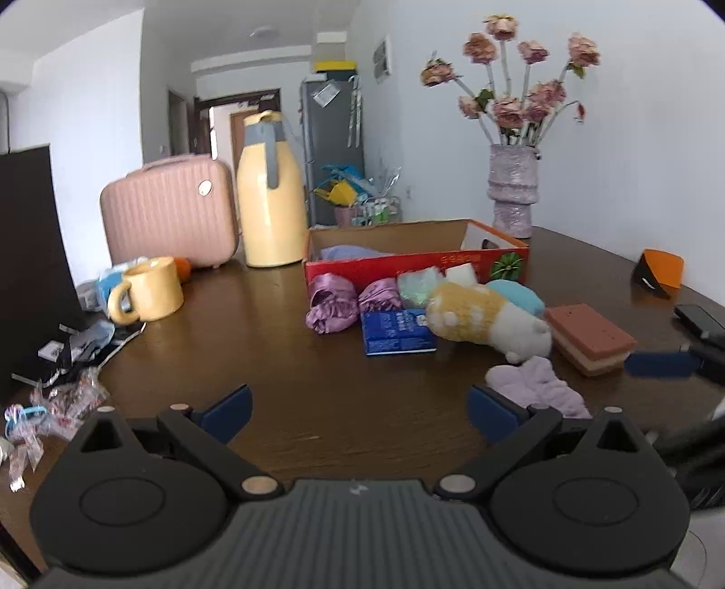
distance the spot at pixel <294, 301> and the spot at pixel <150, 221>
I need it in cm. 39.3
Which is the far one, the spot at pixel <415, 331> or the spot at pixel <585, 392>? spot at pixel <415, 331>
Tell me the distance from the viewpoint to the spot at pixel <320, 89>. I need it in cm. 276.0
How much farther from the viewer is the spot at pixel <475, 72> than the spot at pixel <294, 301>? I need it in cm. 61.7
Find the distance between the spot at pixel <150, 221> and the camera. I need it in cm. 59.7
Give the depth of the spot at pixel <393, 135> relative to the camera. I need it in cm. 221.5
